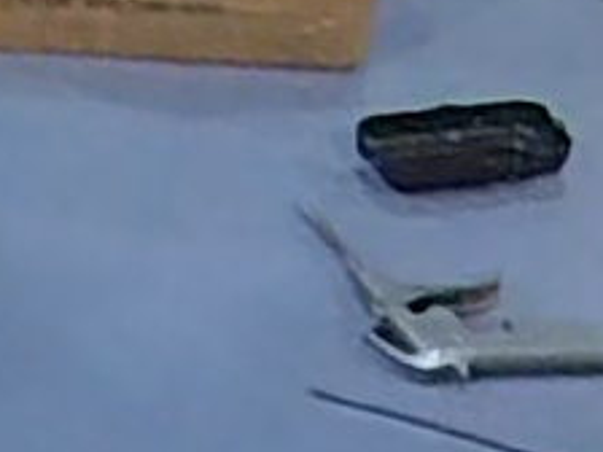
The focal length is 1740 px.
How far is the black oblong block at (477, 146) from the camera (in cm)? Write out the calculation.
Opposite edges: (359, 155), (571, 137)
True size ≈ 11.3 cm
Size in the image = √((571 - 359)² + (155 - 137)²) = 213 px
Distance = focal length · true size / size in the image = 1740 · 11.3 / 213 = 92.3 cm
